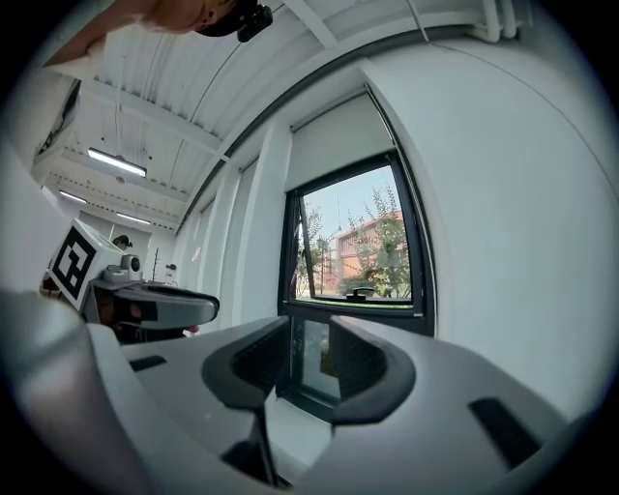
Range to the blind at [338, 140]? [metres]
0.782 m
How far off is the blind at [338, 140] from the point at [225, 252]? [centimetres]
141.2 cm
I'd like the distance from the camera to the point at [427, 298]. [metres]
0.392 m
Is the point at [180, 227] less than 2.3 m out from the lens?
no
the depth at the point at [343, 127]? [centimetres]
78.7 cm
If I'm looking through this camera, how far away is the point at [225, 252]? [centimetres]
139.1 cm
